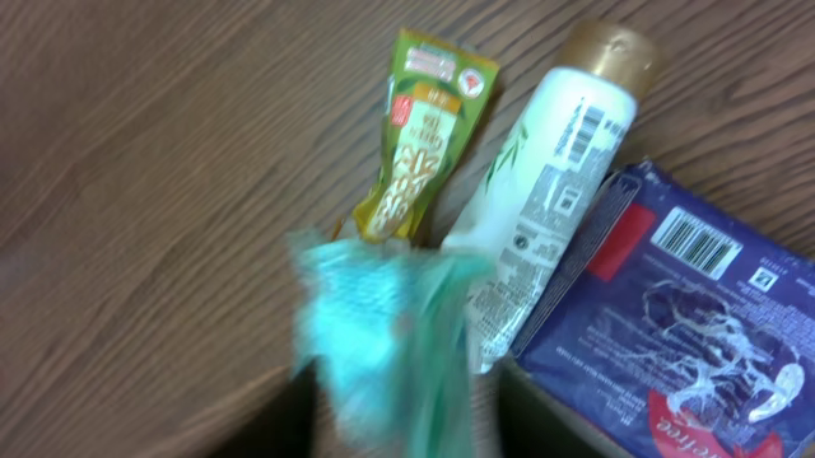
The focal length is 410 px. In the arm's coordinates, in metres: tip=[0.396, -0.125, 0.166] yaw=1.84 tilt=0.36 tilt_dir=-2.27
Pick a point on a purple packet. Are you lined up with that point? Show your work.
Purple packet: pixel (666, 339)
Spot straight below the gripper: (462, 246)
Gap right in the picture ≈ 0.097 m
Gap up in the picture ≈ -0.027 m
Picture right, in the arm's axes = (cos(yaw), sin(yaw)) = (cos(1.84), sin(1.84)) = (-0.266, 0.964)
Picture up, in the arm's axes = (-sin(yaw), cos(yaw)) = (-0.964, -0.266)
Move = gap right × picture right + gap up × picture up = 0.097 × (-0.266, 0.964) + (-0.027) × (-0.964, -0.266) = (0.000, 0.101) m
Goal = tip + move = (0.396, -0.125) + (0.000, 0.101) = (0.396, -0.024) m
Length of the move = √(0.000² + 0.101²) = 0.101 m
Lined up (within 0.02 m)? 0.101 ≥ 0.02, so no
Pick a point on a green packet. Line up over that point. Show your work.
Green packet: pixel (442, 76)
Spot straight below the gripper: (462, 246)
Gap right in the picture ≈ -0.006 m
Gap up in the picture ≈ 0.093 m
Picture right, in the arm's axes = (cos(yaw), sin(yaw)) = (cos(1.84), sin(1.84)) = (-0.266, 0.964)
Picture up, in the arm's axes = (-sin(yaw), cos(yaw)) = (-0.964, -0.266)
Move = gap right × picture right + gap up × picture up = -0.006 × (-0.266, 0.964) + 0.093 × (-0.964, -0.266) = (-0.088, -0.031) m
Goal = tip + move = (0.396, -0.125) + (-0.088, -0.031) = (0.308, -0.156) m
Length of the move = √((-0.088)² + (-0.031)²) = 0.093 m
Already lined up (within 0.02 m)? 0.093 ≥ 0.02, so no
